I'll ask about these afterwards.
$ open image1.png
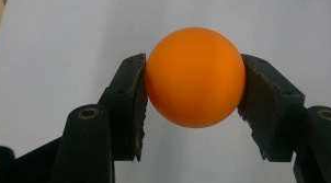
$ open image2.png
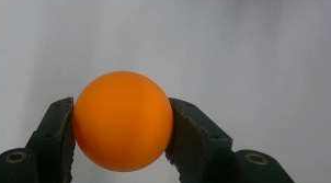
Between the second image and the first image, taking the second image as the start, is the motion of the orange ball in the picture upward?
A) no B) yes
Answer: B)
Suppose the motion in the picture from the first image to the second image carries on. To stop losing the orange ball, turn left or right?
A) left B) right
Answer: A)
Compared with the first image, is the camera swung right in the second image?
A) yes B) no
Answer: A)
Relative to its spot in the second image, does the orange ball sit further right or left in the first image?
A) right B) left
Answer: A)
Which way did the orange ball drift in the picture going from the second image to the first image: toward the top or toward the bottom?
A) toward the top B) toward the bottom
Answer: A)
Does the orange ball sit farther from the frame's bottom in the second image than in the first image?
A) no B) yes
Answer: A)
